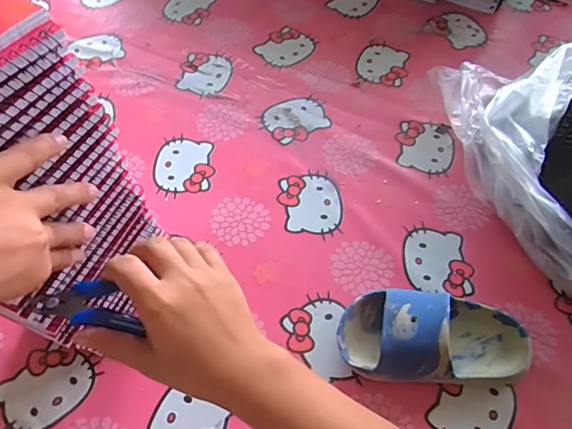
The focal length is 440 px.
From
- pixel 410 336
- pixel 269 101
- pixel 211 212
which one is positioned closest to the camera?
pixel 410 336

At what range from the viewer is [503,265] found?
46.8 cm

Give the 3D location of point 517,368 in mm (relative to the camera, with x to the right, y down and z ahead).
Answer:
(213, 142, 390)

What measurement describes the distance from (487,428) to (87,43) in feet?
2.328

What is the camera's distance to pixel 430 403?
0.397 meters

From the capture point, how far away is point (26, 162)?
0.254m

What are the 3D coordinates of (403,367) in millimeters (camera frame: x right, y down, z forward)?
(104, 134, 379)

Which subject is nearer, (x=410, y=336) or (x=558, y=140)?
(x=410, y=336)

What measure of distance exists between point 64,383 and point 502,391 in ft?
1.348

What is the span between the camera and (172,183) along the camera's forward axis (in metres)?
0.540

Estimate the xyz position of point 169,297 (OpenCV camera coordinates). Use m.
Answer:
(-0.073, 0.053, 0.284)

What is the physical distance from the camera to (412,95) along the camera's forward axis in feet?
1.956

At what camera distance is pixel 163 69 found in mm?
640

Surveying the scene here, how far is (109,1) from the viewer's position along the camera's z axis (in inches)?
28.73

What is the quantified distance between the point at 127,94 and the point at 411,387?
512 mm

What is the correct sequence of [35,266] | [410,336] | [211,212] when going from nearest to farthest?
[35,266], [410,336], [211,212]

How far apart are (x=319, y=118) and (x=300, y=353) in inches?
11.97

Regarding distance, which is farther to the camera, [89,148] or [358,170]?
[358,170]

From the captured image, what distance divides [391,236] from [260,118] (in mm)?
235

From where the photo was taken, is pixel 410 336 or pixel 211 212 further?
pixel 211 212

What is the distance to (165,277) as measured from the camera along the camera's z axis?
29.7cm

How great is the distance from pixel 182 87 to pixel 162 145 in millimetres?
105

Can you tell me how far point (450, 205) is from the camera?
503 millimetres
